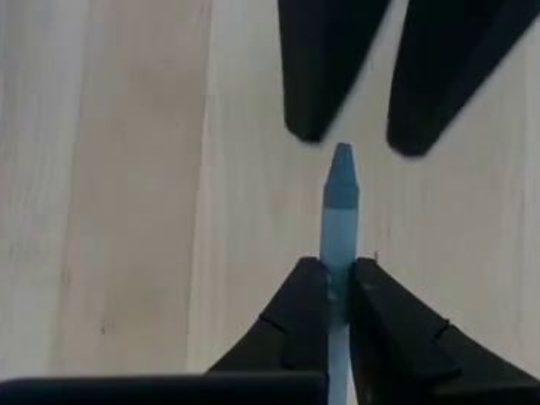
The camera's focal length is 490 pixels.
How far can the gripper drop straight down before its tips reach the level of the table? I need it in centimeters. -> approximately 8.6 centimetres
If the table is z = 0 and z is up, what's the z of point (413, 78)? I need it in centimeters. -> approximately 9.4 centimetres
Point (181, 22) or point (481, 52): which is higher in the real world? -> point (481, 52)
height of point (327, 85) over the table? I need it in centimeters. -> approximately 11.1 centimetres
